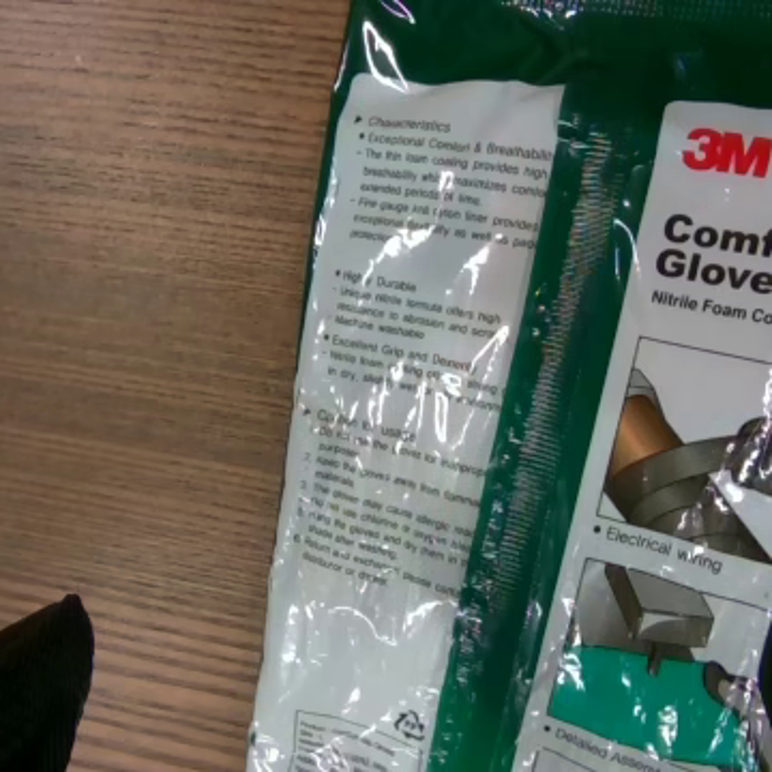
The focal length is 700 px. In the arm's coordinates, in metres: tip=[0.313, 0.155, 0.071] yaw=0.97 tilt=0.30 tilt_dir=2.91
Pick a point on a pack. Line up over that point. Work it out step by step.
Pack: pixel (434, 387)
Spot straight below the gripper: (458, 497)
Gap right in the picture ~ -0.006 m
Gap up in the picture ~ 0.025 m
Picture right, in the arm's axes = (cos(yaw), sin(yaw)) = (cos(0.97), sin(0.97)) = (0.565, 0.825)
Picture up, in the arm's axes = (-sin(yaw), cos(yaw)) = (-0.825, 0.565)
Move = gap right * picture right + gap up * picture up = -0.006 * (0.565, 0.825) + 0.025 * (-0.825, 0.565) = (-0.024, 0.009) m
Goal = tip + move = (0.313, 0.155) + (-0.024, 0.009) = (0.289, 0.164) m
Distance to move = sqrt((-0.024)**2 + 0.009**2) = 0.026 m
Lined up before the move (within 0.02 m)? 0.026 >= 0.02, so no
